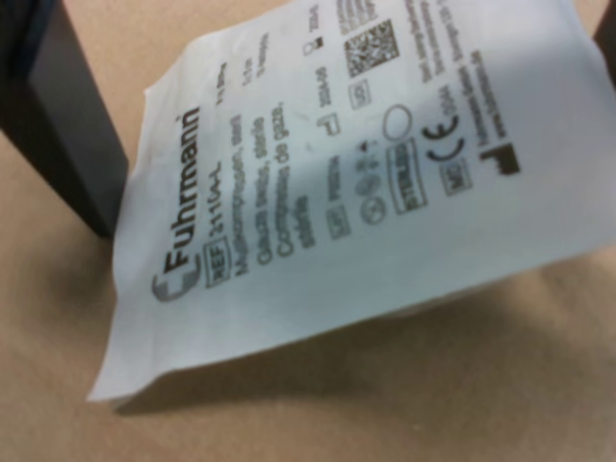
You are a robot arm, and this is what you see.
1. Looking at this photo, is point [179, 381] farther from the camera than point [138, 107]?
No.
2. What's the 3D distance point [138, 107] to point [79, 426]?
72 millimeters.
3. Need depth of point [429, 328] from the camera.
117 millimeters.
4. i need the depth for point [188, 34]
152 millimeters.
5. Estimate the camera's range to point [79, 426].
105 millimeters.
